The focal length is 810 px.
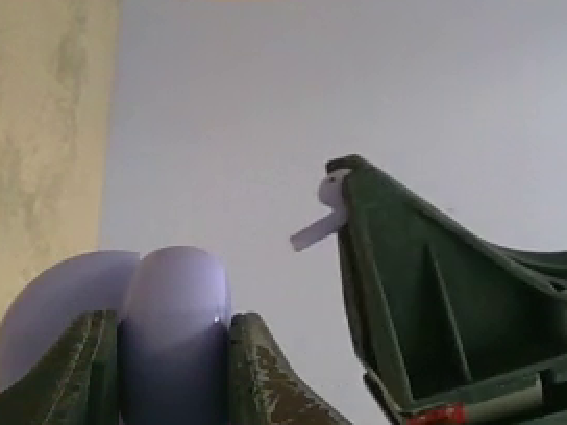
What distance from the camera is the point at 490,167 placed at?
0.834 m

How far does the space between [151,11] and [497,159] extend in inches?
15.19

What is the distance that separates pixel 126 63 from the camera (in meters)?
0.835

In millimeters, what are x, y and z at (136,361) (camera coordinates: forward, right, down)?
(139, -26, 26)

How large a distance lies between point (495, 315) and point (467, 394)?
2.9 cm

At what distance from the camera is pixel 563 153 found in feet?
2.740

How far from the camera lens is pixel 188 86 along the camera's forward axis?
835 mm

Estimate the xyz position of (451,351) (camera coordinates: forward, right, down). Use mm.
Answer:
(280, 56, 47)

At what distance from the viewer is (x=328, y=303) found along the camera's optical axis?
82.8cm

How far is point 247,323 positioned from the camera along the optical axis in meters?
0.133

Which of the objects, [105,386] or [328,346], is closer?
[105,386]

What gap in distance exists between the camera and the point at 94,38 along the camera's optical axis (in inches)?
28.93

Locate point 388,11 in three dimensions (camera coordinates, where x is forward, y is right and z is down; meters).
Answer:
(0.839, 0.107, -0.207)

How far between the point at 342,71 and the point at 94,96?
25.5 centimetres

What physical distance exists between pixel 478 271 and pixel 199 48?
60.7 cm

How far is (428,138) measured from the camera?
834 millimetres

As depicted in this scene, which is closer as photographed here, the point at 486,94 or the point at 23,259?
the point at 23,259

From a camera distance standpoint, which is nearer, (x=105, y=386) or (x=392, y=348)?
(x=105, y=386)

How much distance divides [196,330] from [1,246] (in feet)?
1.440

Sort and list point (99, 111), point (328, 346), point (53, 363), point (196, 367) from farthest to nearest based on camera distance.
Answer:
point (328, 346), point (99, 111), point (196, 367), point (53, 363)

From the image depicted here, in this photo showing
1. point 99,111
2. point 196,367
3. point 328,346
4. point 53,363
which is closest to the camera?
point 53,363

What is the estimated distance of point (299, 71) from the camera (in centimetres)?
83.6

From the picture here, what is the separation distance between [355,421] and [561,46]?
0.431 m
